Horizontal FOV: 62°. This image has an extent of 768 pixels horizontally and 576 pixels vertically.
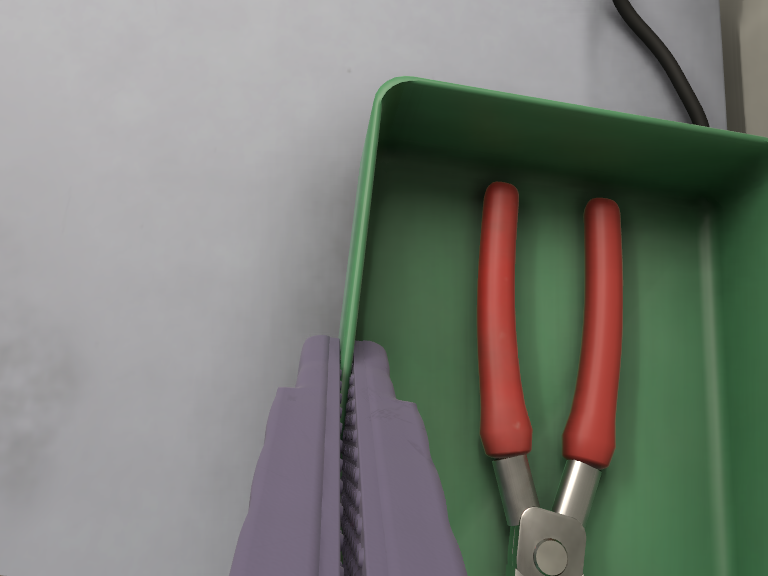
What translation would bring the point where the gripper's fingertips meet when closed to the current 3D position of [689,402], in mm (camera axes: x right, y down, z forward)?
(130, 16, 35)

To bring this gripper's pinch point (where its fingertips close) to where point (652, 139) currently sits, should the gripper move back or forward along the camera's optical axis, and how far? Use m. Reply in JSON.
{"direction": "forward", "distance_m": 0.020}

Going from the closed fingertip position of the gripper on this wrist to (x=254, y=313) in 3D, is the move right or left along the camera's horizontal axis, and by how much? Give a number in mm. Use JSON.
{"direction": "left", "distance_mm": 33}

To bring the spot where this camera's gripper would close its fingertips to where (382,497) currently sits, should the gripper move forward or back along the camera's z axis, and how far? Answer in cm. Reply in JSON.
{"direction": "back", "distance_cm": 9.0}

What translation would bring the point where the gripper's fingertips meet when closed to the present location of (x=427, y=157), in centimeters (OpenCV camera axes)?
(3.1, -7.9, 4.6)

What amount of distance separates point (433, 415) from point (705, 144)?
0.137m

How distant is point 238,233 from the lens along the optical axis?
238mm

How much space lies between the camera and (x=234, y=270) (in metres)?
0.234

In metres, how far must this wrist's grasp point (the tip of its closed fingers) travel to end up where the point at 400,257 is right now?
0.057

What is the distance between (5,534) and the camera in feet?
0.659

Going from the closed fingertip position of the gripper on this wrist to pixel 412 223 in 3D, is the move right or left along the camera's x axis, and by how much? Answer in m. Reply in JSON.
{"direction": "right", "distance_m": 0.025}

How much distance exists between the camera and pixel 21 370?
215 mm

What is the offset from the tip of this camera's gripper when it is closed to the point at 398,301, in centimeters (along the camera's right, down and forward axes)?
(1.9, -2.3, 3.1)

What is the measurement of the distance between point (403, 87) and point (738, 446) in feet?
0.570

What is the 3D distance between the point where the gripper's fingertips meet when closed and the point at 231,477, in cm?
5.3

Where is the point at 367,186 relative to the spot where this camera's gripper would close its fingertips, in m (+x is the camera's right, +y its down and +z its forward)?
(0.009, -0.059, -0.010)

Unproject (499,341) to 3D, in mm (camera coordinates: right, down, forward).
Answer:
(40, 19, 222)

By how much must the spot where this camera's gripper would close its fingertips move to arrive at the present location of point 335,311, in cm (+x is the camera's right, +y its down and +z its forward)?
(-0.4, -1.9, 2.9)

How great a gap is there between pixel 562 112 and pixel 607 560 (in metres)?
0.155

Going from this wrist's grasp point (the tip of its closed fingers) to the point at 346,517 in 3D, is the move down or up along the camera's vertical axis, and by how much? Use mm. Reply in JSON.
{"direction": "down", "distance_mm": 23}
